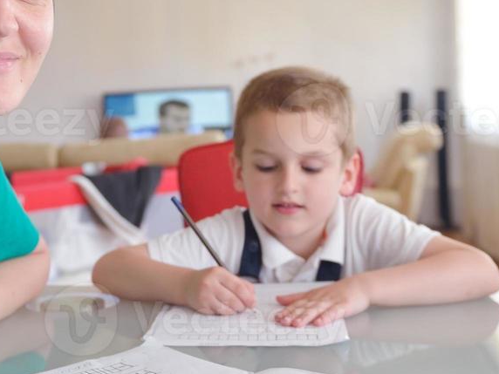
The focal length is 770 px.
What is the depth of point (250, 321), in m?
1.015
